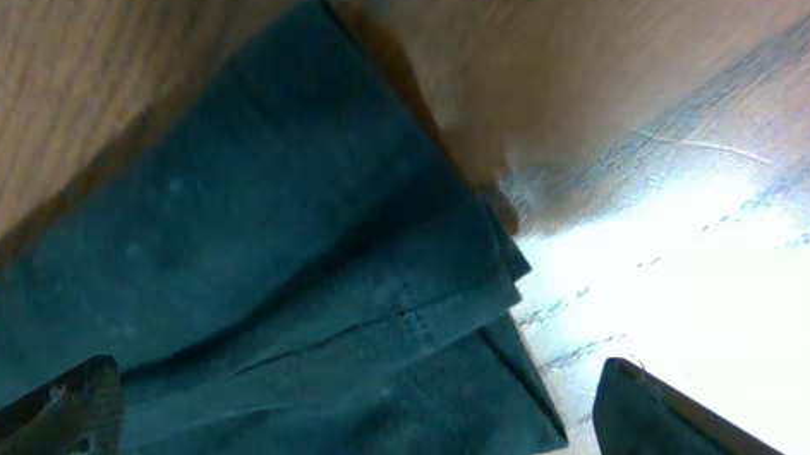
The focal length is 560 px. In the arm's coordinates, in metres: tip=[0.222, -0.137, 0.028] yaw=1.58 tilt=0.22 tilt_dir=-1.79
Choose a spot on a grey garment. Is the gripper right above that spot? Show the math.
Grey garment: pixel (287, 268)
Going straight down, the gripper lands at: (391, 293)
Offset right in the image: about -0.026 m
Offset up in the image: about 0.002 m
Image right, in the arm's axes = (cos(yaw), sin(yaw)) = (cos(1.58), sin(1.58)) = (-0.009, 1.000)
Image up, in the arm's axes = (-sin(yaw), cos(yaw)) = (-1.000, -0.009)
Move = offset right * image right + offset up * image up = -0.026 * (-0.009, 1.000) + 0.002 * (-1.000, -0.009) = (-0.002, -0.026) m
Goal = tip + move = (0.222, -0.137) + (-0.002, -0.026) = (0.220, -0.163) m
Length of the move = sqrt((-0.002)^2 + (-0.026)^2) = 0.026 m
Lined up (within 0.02 m)? 0.026 >= 0.02, so no
